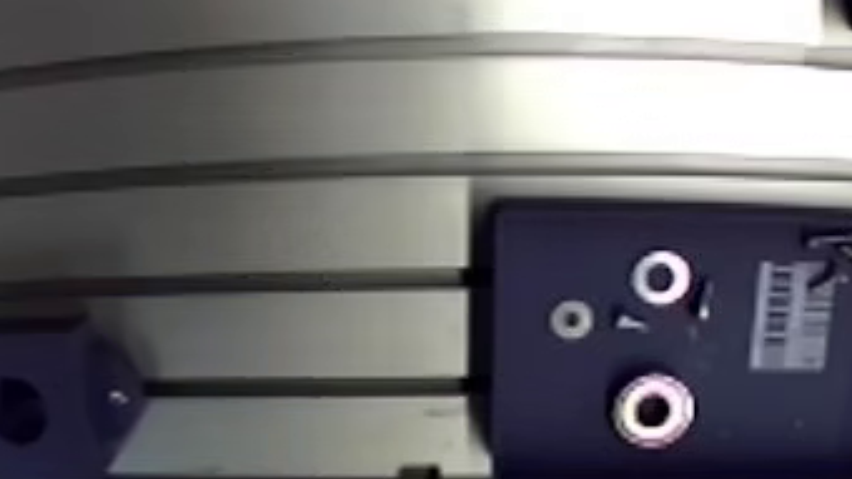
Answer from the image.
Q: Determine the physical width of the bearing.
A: 1.5 inches
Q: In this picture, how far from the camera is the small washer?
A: 16.3 inches
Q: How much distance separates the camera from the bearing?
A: 17.0 inches
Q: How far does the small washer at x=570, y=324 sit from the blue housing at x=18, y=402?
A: 10.3 inches
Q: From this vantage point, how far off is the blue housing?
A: 16.4 inches
